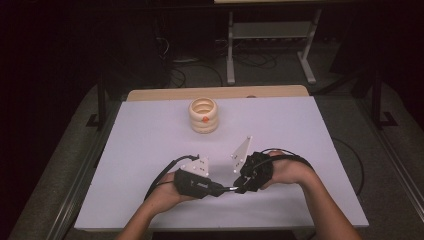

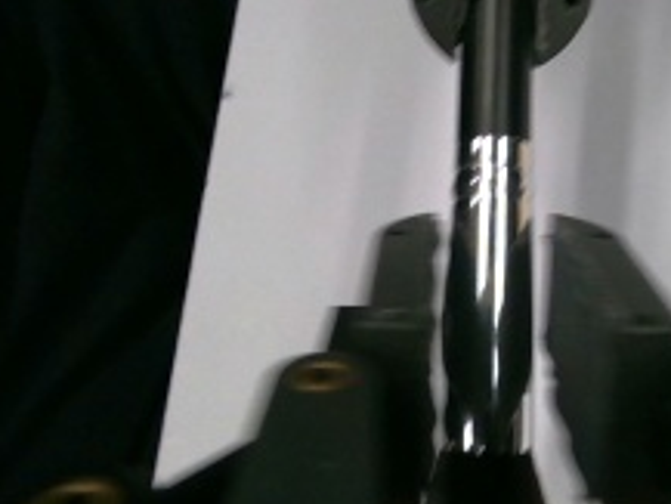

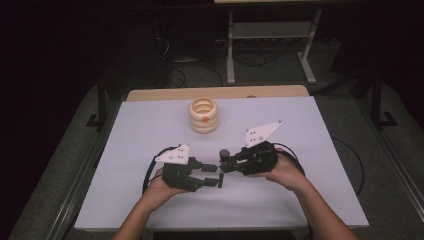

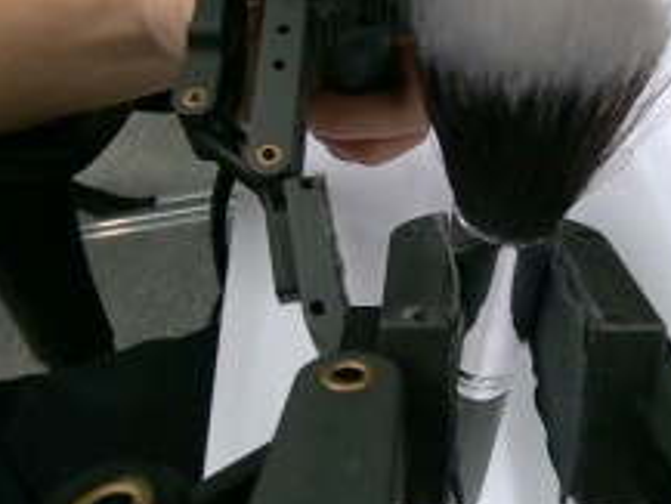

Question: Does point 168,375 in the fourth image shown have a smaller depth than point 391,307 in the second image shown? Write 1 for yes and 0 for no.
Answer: 0

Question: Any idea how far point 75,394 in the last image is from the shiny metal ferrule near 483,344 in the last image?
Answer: 33.4 centimetres

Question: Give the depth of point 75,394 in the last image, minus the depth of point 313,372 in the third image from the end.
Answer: 30.9 centimetres

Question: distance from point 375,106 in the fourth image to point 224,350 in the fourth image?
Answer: 13.2 centimetres

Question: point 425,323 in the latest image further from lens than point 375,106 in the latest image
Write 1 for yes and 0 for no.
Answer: 0

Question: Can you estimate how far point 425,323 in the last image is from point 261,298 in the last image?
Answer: 23.8 centimetres

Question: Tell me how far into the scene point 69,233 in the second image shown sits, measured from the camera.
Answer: 28.2 centimetres

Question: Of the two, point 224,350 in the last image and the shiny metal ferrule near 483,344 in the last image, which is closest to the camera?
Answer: the shiny metal ferrule near 483,344 in the last image

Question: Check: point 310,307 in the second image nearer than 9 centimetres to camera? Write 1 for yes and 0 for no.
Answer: 0

